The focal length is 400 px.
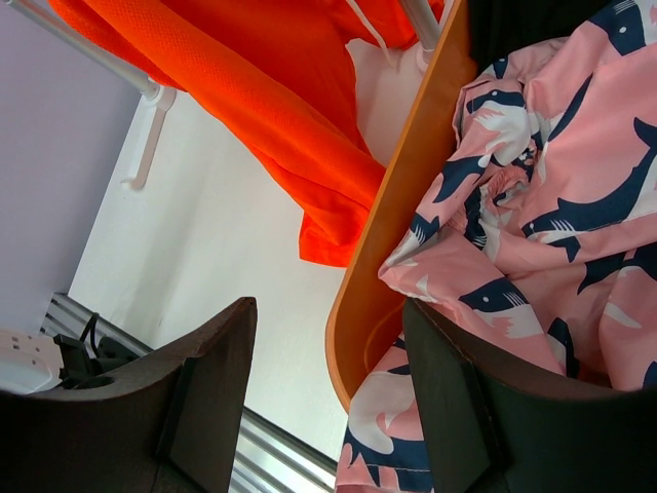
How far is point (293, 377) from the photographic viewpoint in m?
0.485

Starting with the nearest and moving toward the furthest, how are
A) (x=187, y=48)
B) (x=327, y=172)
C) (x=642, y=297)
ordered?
(x=642, y=297) → (x=187, y=48) → (x=327, y=172)

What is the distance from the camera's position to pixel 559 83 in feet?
0.975

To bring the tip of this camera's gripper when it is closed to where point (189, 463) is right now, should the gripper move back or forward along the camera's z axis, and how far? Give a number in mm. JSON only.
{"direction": "back", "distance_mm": 68}

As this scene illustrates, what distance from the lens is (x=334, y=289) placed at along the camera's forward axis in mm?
484

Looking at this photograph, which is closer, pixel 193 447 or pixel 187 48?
pixel 193 447

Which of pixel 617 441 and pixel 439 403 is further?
pixel 439 403

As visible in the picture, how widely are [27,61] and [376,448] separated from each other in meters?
0.819

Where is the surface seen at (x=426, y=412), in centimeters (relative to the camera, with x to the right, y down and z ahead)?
(2.7, 4.7, 11.5)

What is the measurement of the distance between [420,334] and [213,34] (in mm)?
298

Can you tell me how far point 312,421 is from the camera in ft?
1.505

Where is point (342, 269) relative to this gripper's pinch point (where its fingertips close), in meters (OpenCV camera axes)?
(0.013, 0.003, 0.334)

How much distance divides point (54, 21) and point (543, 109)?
2.158ft

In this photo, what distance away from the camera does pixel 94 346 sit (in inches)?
26.27

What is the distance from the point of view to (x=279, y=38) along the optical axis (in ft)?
1.183

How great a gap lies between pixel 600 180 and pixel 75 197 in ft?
2.808

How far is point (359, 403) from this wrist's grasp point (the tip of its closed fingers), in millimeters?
132

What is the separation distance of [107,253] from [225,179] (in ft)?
0.977

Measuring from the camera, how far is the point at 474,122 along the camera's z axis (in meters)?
0.316

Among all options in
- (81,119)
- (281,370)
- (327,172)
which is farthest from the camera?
(81,119)

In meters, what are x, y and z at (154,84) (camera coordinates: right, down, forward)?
(-0.321, -0.299, 0.717)

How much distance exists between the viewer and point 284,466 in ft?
1.522

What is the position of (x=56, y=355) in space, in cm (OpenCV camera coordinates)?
(-34.8, 13.2, 50.1)

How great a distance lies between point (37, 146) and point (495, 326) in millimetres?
814

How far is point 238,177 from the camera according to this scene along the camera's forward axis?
1.996 feet

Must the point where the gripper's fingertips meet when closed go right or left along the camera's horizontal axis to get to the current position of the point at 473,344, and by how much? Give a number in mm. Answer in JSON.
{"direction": "right", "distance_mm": 35}

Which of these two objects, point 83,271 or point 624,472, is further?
point 83,271
